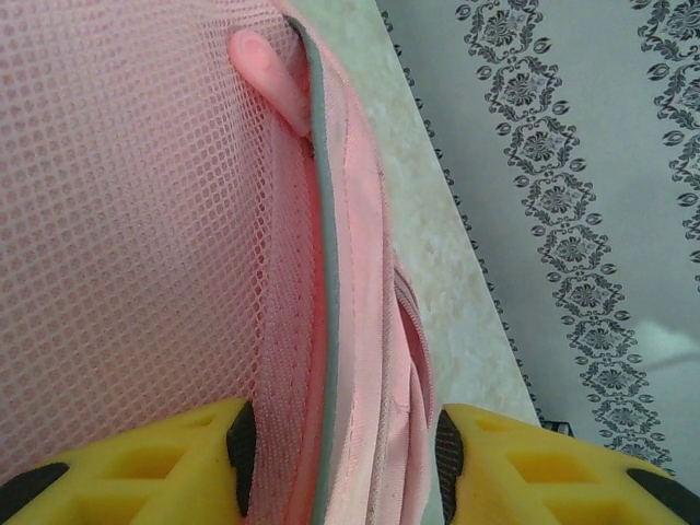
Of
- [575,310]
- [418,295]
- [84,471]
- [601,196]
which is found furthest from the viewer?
[575,310]

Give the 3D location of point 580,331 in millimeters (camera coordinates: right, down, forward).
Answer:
(282, 78, 508)

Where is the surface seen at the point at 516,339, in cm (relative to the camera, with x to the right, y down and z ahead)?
(22.7, 9.6, 55.8)

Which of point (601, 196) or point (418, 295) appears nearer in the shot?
point (418, 295)

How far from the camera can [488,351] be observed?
42.9cm

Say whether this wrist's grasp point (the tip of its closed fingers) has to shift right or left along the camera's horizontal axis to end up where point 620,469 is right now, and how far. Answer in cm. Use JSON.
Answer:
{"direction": "right", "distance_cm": 4.1}

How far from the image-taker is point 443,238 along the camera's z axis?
0.396 m

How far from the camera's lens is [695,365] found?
0.459 meters

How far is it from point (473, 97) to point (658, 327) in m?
0.317

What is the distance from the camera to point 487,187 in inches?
19.01

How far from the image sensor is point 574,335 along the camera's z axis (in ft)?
1.683

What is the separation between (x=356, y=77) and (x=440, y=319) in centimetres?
20.8

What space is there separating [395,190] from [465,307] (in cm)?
13.8

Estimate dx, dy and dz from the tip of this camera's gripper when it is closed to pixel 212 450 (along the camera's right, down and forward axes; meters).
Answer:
(-0.022, -0.005, -0.025)

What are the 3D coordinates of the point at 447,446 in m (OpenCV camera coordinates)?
(0.021, 0.036, 0.086)

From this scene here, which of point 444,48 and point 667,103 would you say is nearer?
point 667,103

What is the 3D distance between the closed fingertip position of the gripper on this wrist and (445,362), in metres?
0.284

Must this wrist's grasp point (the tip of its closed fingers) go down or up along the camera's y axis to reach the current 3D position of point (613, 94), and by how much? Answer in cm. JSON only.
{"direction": "up", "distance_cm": 18.9}

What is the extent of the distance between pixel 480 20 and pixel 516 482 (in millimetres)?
451

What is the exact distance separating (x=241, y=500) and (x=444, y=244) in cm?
33.7

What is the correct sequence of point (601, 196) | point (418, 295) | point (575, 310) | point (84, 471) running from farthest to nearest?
point (575, 310)
point (601, 196)
point (418, 295)
point (84, 471)

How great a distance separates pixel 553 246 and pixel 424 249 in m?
0.199

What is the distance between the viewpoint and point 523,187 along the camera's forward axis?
0.463m

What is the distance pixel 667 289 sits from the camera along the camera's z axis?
43.6 centimetres

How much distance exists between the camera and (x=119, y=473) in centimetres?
6.7

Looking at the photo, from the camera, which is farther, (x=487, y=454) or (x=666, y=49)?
(x=666, y=49)

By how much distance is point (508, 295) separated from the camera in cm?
53.5
